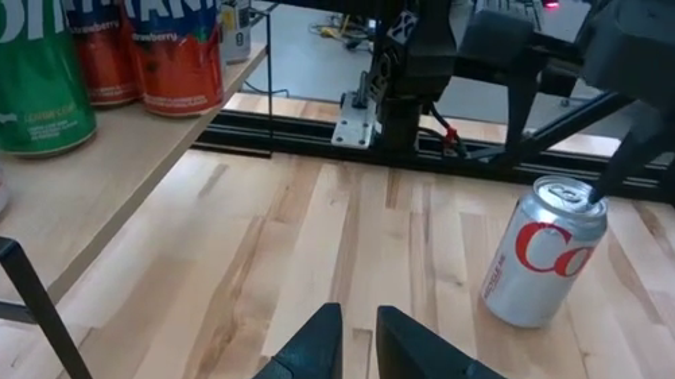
In the picture, does the path from the silver cola can located at [557, 227] to the red can located at [174, 24] go down or up? -> up
Pretend the robot grabs the red can located at [174, 24] and brings it to the silver cola can located at [557, 227]. Does the gripper carry it left or right in the frame? -> right
